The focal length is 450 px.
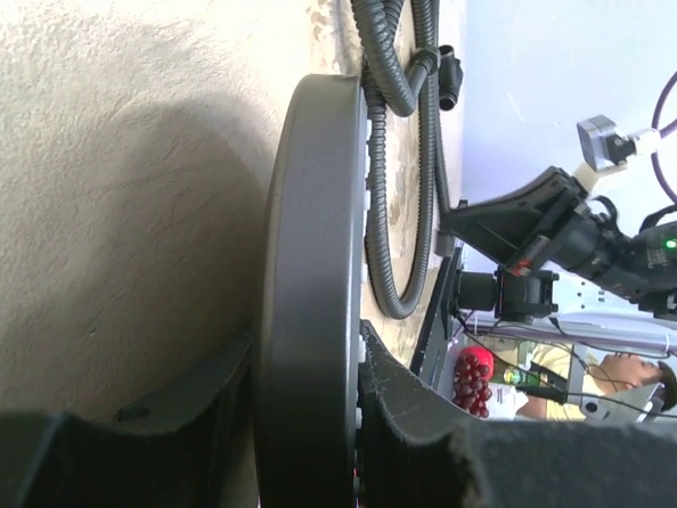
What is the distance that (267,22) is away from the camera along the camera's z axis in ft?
0.476

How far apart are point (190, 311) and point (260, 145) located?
2.38 inches

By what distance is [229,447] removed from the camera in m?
0.076

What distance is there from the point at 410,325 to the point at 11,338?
39.0cm

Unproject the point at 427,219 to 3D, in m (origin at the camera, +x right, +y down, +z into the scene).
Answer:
(0.085, -0.033, 0.425)

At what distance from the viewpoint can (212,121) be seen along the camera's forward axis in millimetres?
122

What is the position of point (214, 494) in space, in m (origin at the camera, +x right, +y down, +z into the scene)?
(-0.019, 0.037, 0.067)

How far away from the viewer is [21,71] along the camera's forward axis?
0.072 m

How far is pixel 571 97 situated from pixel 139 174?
0.898m

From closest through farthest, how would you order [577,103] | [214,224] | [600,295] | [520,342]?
1. [214,224]
2. [600,295]
3. [577,103]
4. [520,342]

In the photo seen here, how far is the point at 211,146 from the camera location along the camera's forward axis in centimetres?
12.2

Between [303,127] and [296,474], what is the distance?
64mm

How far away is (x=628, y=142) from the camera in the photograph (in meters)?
0.387

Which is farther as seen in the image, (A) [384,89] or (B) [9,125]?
(A) [384,89]

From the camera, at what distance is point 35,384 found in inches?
3.06

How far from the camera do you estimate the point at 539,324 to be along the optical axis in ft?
3.301

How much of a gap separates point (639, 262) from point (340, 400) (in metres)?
0.446

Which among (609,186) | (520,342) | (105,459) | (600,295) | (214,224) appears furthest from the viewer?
(520,342)

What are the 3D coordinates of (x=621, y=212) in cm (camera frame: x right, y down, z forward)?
(55.9, -8.2, 87.2)

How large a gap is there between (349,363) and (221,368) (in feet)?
0.115

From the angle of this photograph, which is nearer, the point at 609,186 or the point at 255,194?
the point at 255,194

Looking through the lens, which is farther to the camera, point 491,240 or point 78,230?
point 491,240

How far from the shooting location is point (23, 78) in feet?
0.238
